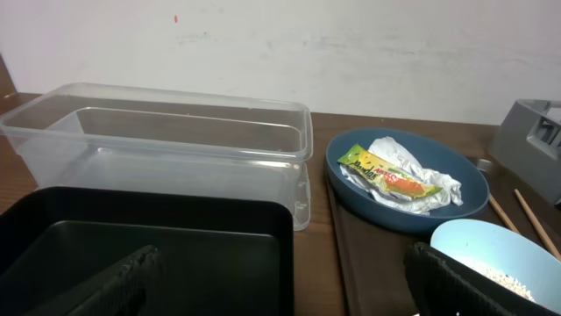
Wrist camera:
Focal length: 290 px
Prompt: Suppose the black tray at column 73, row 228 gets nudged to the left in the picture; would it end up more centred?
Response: no

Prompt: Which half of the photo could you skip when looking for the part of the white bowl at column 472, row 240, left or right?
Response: left

